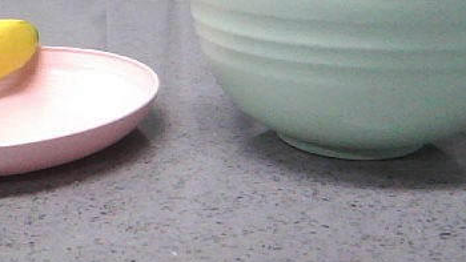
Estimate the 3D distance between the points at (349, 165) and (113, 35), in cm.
56.3
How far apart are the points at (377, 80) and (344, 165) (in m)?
0.074
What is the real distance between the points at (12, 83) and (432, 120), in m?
0.291
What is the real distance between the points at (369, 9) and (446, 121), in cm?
7.4
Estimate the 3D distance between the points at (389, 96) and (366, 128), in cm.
2.1
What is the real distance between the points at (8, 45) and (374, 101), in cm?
25.2
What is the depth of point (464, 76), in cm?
28.9
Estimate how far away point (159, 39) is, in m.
0.854
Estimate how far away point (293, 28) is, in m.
0.287
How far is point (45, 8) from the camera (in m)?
0.840
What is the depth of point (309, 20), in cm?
28.1
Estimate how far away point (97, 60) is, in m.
0.461
